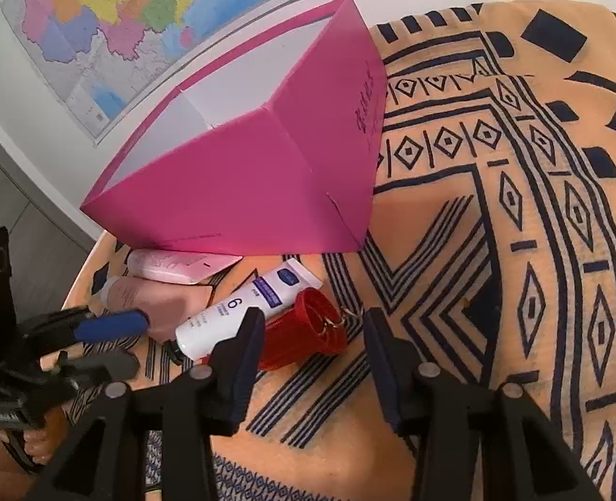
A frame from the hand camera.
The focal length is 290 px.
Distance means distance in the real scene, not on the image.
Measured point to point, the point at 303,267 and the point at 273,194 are 2.3 inches apart.
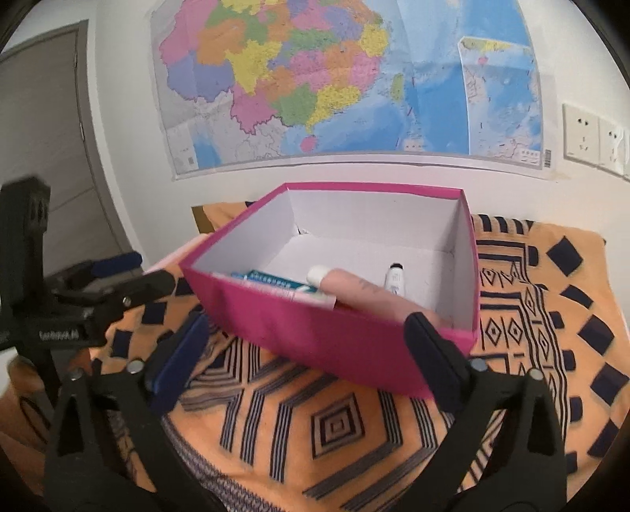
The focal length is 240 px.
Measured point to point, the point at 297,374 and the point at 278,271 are 7.2 inches apart.
